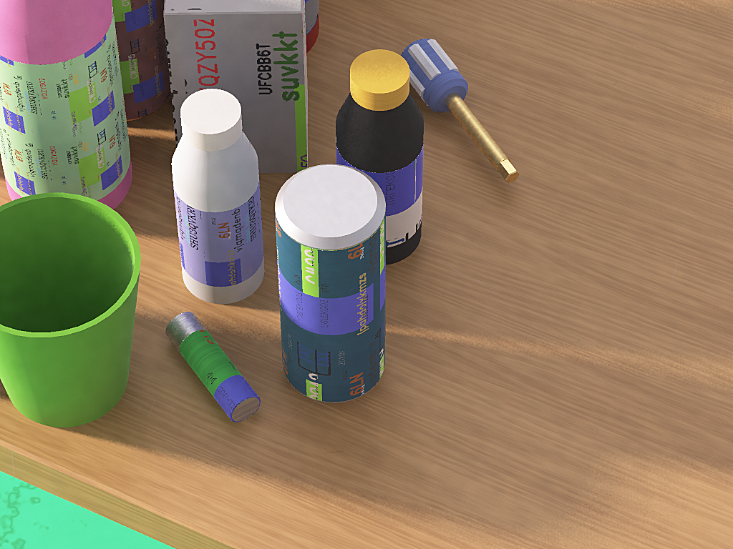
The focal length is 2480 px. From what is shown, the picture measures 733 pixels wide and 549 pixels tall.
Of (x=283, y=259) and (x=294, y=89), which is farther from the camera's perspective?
(x=294, y=89)

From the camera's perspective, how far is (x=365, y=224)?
1170 millimetres

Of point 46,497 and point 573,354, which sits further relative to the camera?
point 46,497

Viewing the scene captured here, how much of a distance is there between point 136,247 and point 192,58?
0.425ft

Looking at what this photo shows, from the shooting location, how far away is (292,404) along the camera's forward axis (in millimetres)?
1270

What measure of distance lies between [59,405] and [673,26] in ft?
1.44

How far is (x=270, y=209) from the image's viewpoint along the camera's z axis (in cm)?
135.0

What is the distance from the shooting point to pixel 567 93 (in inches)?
55.19

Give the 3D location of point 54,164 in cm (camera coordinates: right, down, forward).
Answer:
(-16.4, -5.8, 130.2)

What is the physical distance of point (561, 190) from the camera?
1358 millimetres

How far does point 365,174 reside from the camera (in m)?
1.19

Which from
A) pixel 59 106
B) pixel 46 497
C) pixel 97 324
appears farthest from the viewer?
pixel 46 497

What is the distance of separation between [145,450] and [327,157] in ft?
0.71

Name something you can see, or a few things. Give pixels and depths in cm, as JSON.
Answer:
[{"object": "screwdriver", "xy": [450, 96], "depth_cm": 137.7}, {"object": "can", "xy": [331, 282], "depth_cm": 118.6}]

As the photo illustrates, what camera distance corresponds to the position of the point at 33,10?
4.002ft

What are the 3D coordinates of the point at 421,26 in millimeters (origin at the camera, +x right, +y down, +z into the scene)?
(32, -144, 1434)

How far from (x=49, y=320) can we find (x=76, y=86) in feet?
0.41

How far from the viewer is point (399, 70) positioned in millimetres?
1239
